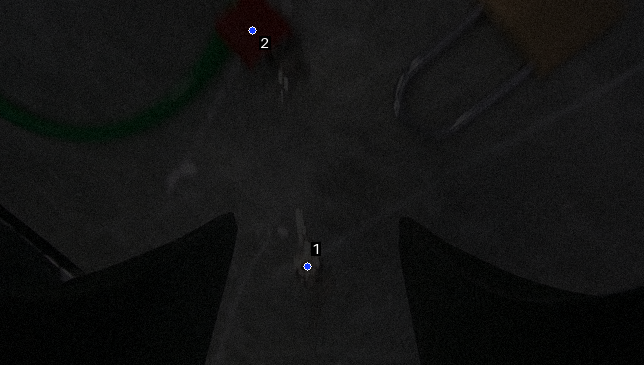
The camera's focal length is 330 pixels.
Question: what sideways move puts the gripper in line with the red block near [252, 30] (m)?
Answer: The left/right displacement of the red block near [252, 30] relative to the tool tip is 0.037 m to the left.

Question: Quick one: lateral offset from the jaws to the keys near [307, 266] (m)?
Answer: Compared with the fingertips, the keys near [307, 266] sits off to the side by 0.008 m to the left.

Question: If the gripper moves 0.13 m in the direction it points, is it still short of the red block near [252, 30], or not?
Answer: No.

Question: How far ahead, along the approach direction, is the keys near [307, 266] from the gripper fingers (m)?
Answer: In the gripper's forward direction, the gap from the tips to the keys near [307, 266] measures 0.019 m.

